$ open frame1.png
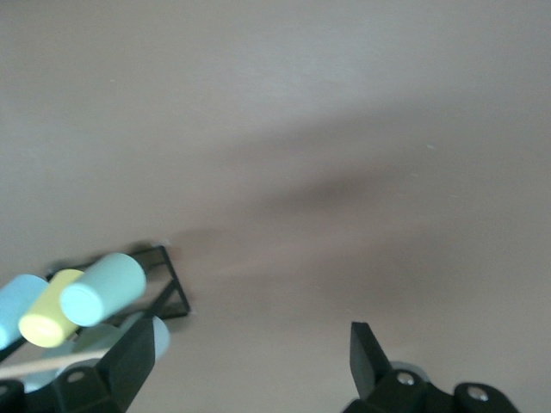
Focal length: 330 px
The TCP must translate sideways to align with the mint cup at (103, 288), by 0.199 meters left.
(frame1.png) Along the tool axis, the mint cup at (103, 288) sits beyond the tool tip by 0.236 meters.
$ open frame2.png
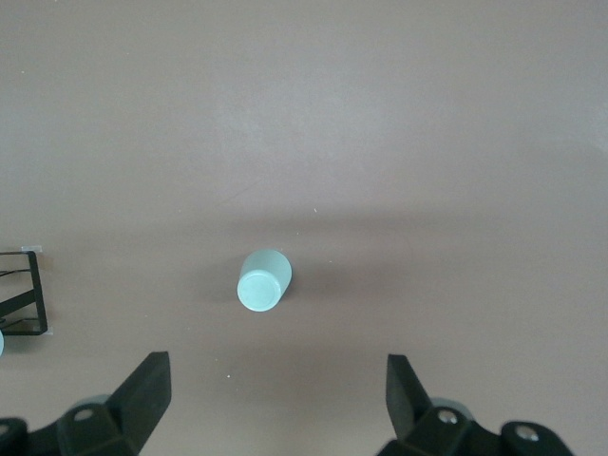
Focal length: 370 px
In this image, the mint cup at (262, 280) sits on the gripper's left.
